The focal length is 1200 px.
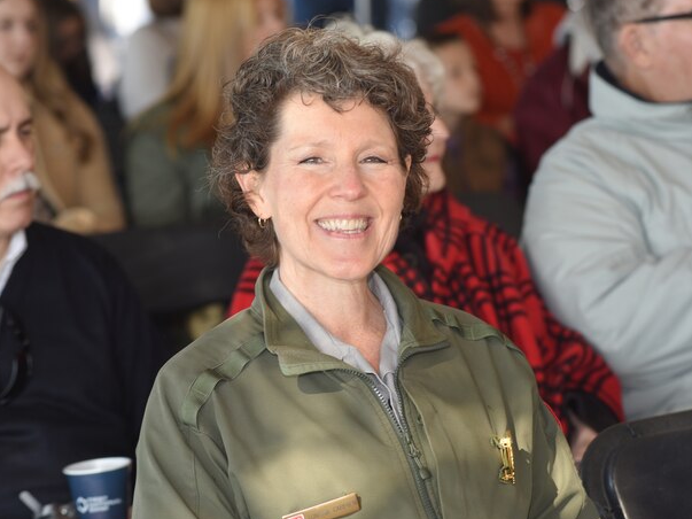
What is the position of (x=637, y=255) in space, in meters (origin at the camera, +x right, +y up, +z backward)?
(0.70, 0.01, -2.87)

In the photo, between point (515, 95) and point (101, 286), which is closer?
point (101, 286)

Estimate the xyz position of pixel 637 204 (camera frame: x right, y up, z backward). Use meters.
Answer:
(0.72, 0.13, -2.94)

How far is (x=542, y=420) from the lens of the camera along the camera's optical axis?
203 cm

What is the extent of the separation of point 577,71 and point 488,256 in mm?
1848

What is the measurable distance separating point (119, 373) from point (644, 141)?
1425 mm

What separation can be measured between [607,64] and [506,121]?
1967 mm

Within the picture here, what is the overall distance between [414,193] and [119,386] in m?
0.94

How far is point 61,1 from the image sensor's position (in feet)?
19.4

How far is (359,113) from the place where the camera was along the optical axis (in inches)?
76.6

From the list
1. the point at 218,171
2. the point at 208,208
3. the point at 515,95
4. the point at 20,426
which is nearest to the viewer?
the point at 218,171

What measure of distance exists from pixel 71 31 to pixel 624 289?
12.7 ft

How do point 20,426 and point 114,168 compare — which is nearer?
point 20,426

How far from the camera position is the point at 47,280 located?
271 cm

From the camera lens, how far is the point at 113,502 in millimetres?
2288

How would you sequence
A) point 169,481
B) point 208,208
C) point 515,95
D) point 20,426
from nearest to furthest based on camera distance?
1. point 169,481
2. point 20,426
3. point 208,208
4. point 515,95

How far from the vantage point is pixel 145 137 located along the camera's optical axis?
165 inches

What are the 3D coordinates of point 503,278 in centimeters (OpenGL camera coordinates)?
(37, -4, -281)

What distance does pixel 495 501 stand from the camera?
73.8 inches

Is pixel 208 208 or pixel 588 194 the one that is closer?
pixel 588 194

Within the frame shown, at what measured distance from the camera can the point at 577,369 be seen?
2773 mm

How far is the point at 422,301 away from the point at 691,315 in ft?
3.14

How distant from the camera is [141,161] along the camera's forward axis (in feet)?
13.6
